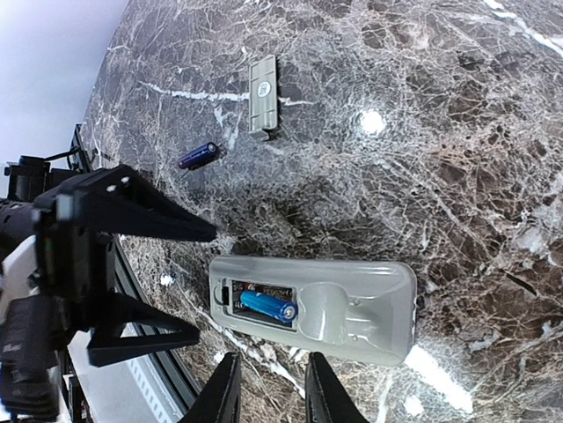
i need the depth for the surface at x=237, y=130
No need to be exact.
8 in.

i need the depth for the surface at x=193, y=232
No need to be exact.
6 in.

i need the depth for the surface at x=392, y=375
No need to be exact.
5 in.

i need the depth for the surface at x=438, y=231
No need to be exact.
5 in.

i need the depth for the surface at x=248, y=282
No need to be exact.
7 in.

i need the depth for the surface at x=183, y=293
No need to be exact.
10 in.

